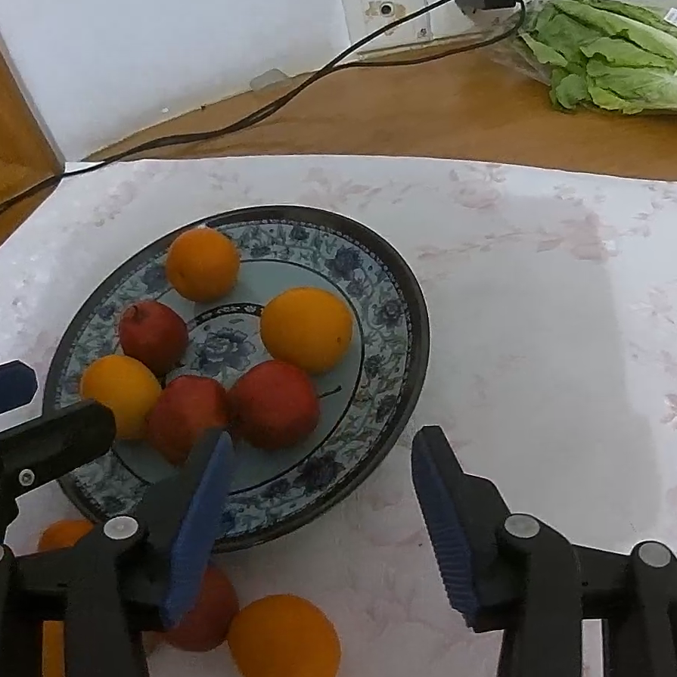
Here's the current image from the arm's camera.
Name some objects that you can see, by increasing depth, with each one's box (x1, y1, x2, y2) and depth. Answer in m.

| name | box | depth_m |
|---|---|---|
| red apple | [163, 564, 239, 652] | 0.112 |
| orange fruit | [37, 518, 94, 552] | 0.131 |
| red apple | [228, 360, 320, 450] | 0.149 |
| red apple | [146, 375, 228, 465] | 0.154 |
| orange fruit | [260, 287, 353, 374] | 0.167 |
| blue floral plate | [44, 206, 429, 551] | 0.169 |
| orange fruit | [166, 227, 241, 303] | 0.204 |

